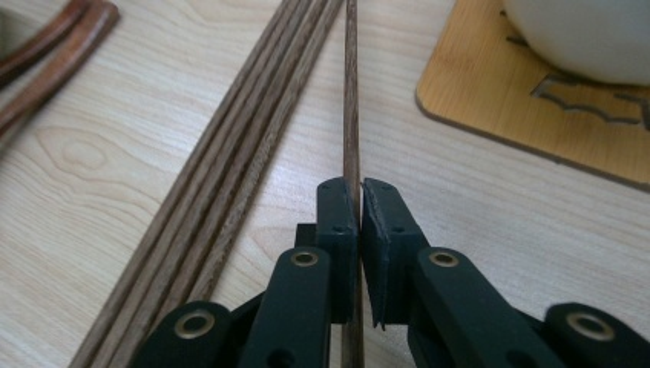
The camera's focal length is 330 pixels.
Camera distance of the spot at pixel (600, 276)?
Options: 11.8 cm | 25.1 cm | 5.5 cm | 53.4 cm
11.8 cm
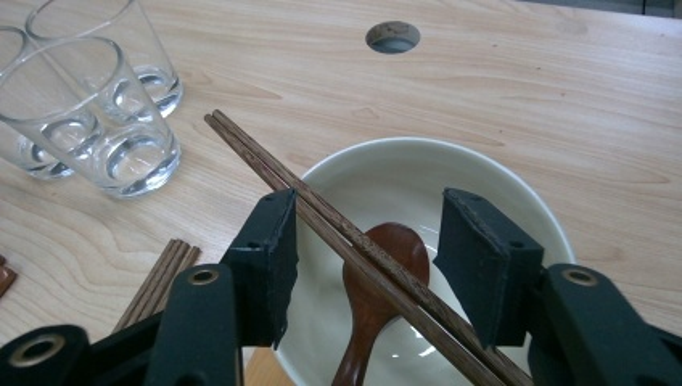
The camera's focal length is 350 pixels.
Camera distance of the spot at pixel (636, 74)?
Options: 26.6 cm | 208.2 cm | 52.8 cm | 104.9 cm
26.6 cm
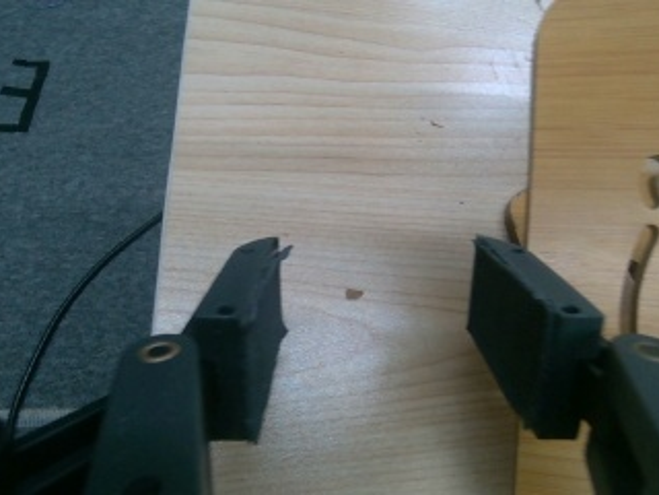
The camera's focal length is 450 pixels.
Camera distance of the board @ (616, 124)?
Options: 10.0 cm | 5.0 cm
10.0 cm
